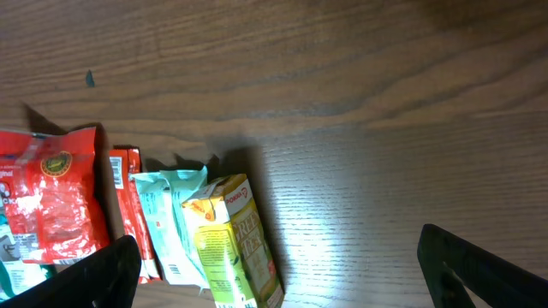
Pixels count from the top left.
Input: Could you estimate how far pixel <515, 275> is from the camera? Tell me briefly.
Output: 6.1 cm from the camera.
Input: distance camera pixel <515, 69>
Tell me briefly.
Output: Around 18.5 cm.
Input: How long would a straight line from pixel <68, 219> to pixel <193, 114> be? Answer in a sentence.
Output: I'd say 17.3 cm.
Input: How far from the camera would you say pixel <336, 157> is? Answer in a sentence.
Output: The camera is 23.0 cm from pixel <336, 157>.
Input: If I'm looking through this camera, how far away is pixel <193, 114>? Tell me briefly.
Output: 25.5 cm from the camera.
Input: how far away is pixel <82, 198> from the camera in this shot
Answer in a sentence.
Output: That's 27.8 cm.
